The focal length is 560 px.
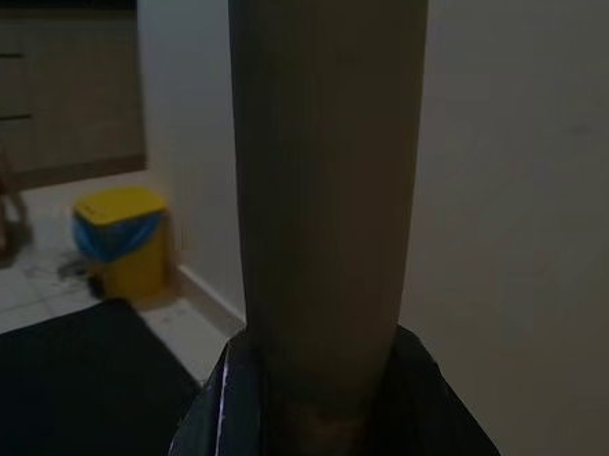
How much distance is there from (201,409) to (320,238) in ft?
0.091

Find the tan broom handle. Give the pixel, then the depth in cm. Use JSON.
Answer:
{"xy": [327, 161], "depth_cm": 6.7}

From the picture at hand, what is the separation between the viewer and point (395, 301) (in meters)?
0.080

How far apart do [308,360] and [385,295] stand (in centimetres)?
1.4

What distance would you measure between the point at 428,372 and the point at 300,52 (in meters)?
0.048

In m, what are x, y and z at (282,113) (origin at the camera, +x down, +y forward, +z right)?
(-0.014, 0.066, -0.003)

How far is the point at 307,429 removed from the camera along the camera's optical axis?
8.3 centimetres

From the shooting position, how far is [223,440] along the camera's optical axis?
67 millimetres

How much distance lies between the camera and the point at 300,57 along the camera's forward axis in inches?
2.49

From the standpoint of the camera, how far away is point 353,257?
71 mm

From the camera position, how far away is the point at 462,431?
72 mm

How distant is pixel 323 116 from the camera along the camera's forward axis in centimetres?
6.5

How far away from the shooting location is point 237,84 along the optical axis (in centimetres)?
7.0

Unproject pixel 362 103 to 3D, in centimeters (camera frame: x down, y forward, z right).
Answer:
(-1.4, 6.5, 0.7)
